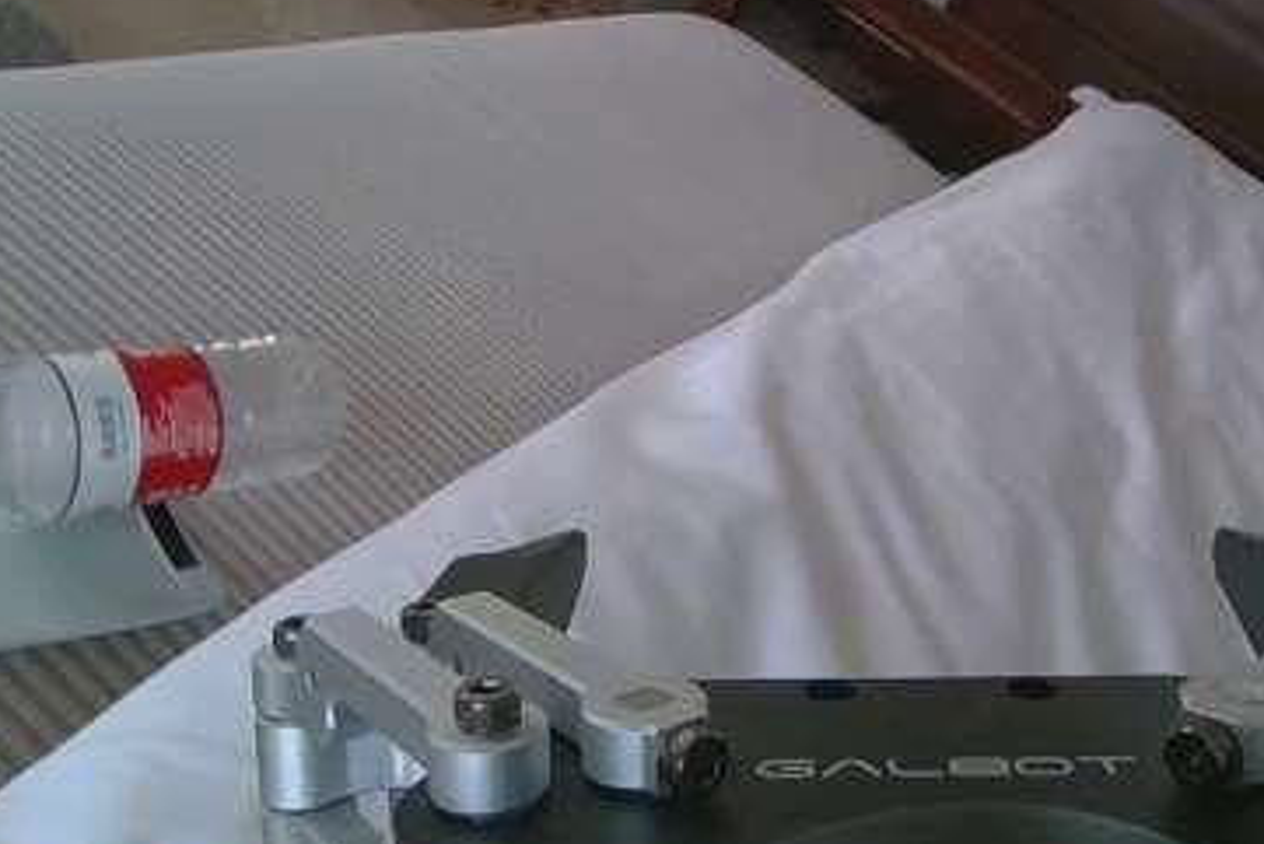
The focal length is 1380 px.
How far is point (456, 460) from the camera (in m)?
0.708
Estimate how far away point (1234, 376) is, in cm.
94.2
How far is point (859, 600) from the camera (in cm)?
46.1
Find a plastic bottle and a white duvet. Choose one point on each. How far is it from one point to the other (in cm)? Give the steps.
Plastic bottle: at (26, 443), depth ≈ 49.3 cm
White duvet: at (968, 453), depth ≈ 60.7 cm
Offset in the image plane ≈ 35.0 cm
Depth offset = 60.7 - 49.3 = 11.4 cm
Total distance = √(offset in the image plane² + depth offset²) = √(35.0² + 11.4²) = 36.8 cm
